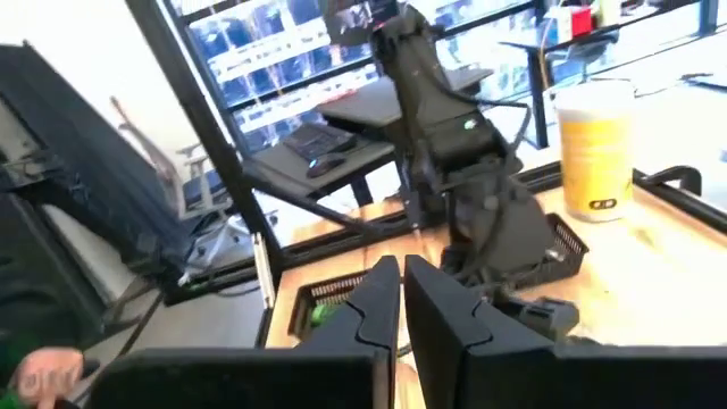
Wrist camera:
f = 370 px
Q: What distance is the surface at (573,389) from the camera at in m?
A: 0.04 m.
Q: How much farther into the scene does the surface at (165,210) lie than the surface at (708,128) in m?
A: 0.64 m.
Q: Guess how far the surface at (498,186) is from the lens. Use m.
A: 0.29 m.
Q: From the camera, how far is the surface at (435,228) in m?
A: 0.77 m.
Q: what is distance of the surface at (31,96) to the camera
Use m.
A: 2.20 m.
